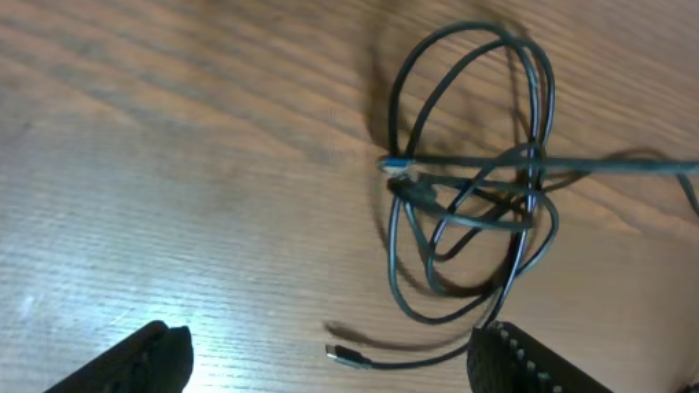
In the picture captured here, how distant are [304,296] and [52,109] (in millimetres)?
165

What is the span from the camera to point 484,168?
0.947ft

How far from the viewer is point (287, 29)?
23.4cm

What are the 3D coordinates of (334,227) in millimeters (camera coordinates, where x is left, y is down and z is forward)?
(9, 18, 267)

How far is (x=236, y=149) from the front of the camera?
0.237 meters

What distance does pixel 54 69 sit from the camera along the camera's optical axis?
0.199 m

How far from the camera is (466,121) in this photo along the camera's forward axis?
28.6 cm

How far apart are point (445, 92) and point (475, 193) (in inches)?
2.73

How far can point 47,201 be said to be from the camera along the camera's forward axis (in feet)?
0.685

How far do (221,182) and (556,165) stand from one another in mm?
231

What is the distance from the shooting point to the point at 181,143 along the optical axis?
0.742 ft

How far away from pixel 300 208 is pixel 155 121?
0.090m

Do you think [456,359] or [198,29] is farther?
[456,359]

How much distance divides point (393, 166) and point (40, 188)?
0.187 meters

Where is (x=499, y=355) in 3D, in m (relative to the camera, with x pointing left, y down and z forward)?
(-0.030, 0.032, 0.090)

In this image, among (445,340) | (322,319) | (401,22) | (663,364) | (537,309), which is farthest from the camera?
(663,364)

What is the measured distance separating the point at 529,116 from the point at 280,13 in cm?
17.8

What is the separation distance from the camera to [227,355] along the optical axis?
0.259 metres

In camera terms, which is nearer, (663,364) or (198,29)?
(198,29)

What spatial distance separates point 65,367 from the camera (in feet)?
0.746

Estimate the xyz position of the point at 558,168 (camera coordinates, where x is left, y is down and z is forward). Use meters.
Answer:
(-0.148, -0.020, 0.322)

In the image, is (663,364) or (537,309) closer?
(537,309)

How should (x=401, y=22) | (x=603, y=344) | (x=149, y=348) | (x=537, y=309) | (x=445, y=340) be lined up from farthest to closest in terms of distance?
(x=603, y=344) → (x=537, y=309) → (x=445, y=340) → (x=401, y=22) → (x=149, y=348)
